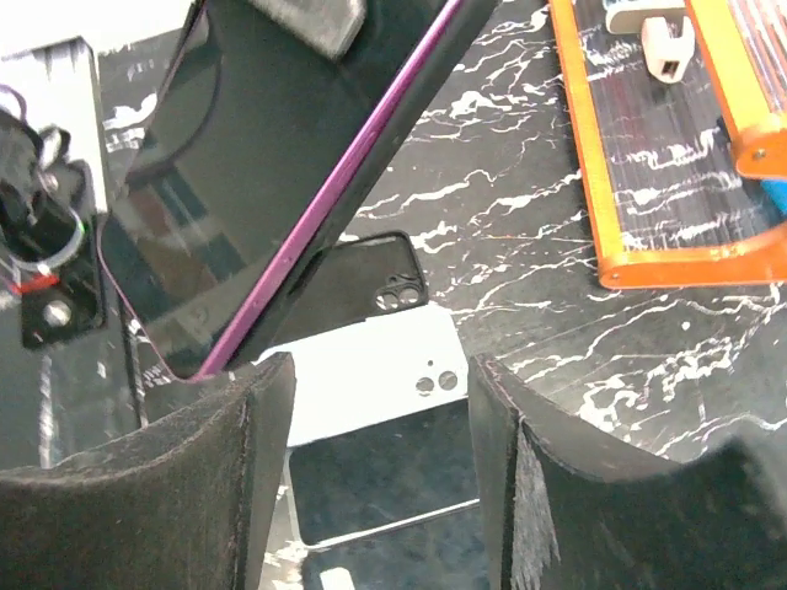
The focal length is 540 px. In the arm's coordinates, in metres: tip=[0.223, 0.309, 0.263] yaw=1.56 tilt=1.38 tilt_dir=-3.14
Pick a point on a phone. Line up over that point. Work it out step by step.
Phone: pixel (280, 128)
Where the gripper would land: (426, 497)
Offset right in the image ≈ -0.019 m
Offset up in the image ≈ 0.046 m
Image right, in the arm's axes = (cos(yaw), sin(yaw)) = (cos(1.56), sin(1.56)) = (0.011, 1.000)
Image up, in the arm's axes = (-sin(yaw), cos(yaw)) = (-1.000, 0.011)
Move = offset right · image right + offset up · image up = -0.019 · (0.011, 1.000) + 0.046 · (-1.000, 0.011) = (-0.046, -0.018) m
Goal = tip + move = (0.223, 0.309) + (-0.046, -0.018) = (0.177, 0.291) m
Length of the move = √((-0.046)² + (-0.018)²) = 0.049 m
Already lined up (within 0.02 m)? 0.049 ≥ 0.02, so no
